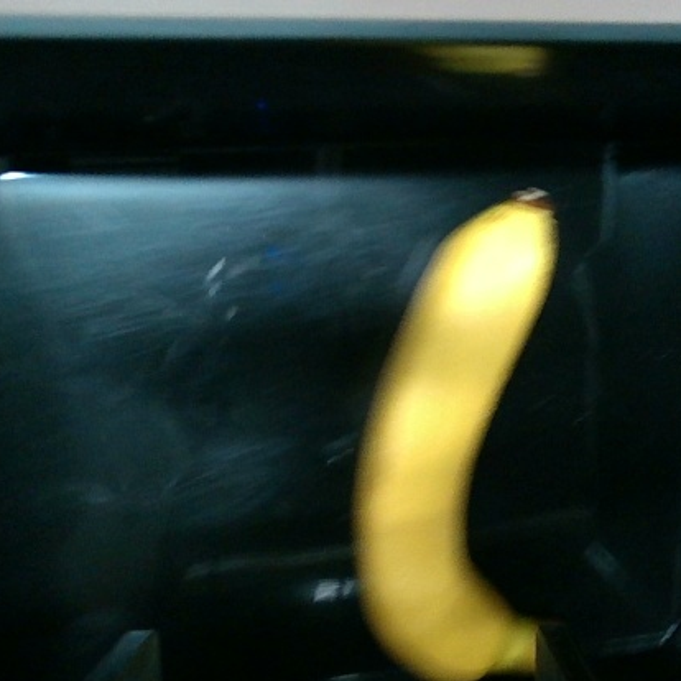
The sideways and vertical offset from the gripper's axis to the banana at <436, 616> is 3 centimetres to the right and 2 centimetres down.
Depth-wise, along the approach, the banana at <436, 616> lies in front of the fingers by 7 centimetres.
